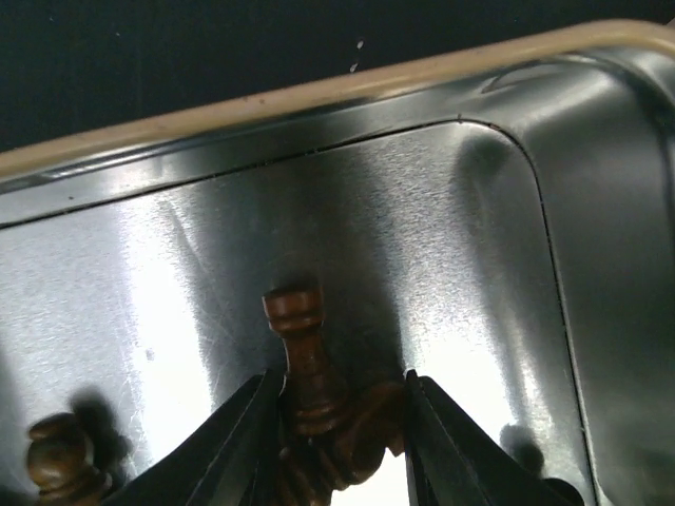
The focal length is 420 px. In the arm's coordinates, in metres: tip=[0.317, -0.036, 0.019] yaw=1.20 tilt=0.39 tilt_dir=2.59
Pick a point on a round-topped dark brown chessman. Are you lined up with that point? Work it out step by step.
Round-topped dark brown chessman: at (59, 459)
Spot straight below the gripper: (342, 398)
Error right in the picture ≈ -0.066 m
Error up in the picture ≈ -0.014 m
Picture right, in the arm's axes = (cos(yaw), sin(yaw)) = (cos(1.20), sin(1.20)) = (0.362, 0.932)
Picture up, in the arm's axes = (-sin(yaw), cos(yaw)) = (-0.932, 0.362)
Move = error right × picture right + error up × picture up = -0.066 × (0.362, 0.932) + (-0.014) × (-0.932, 0.362) = (-0.011, -0.067) m
Goal = tip + move = (0.317, -0.036) + (-0.011, -0.067) = (0.306, -0.103) m
Distance to move = √((-0.011)² + (-0.067)²) = 0.068 m
Lined up (within 0.02 m)? 0.068 ≥ 0.02, so no
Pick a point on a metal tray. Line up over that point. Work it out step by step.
Metal tray: at (475, 199)
Spot straight below the gripper: (342, 398)
Error right in the picture ≈ 0.034 m
Error up in the picture ≈ 0.046 m
Picture right, in the arm's axes = (cos(yaw), sin(yaw)) = (cos(1.20), sin(1.20)) = (0.362, 0.932)
Picture up, in the arm's axes = (-sin(yaw), cos(yaw)) = (-0.932, 0.362)
Move = error right × picture right + error up × picture up = 0.034 × (0.362, 0.932) + 0.046 × (-0.932, 0.362) = (-0.031, 0.048) m
Goal = tip + move = (0.317, -0.036) + (-0.031, 0.048) = (0.286, 0.012) m
Distance to move = √((-0.031)² + 0.048²) = 0.057 m
Lined up already (within 0.02 m)? 0.057 ≥ 0.02, so no
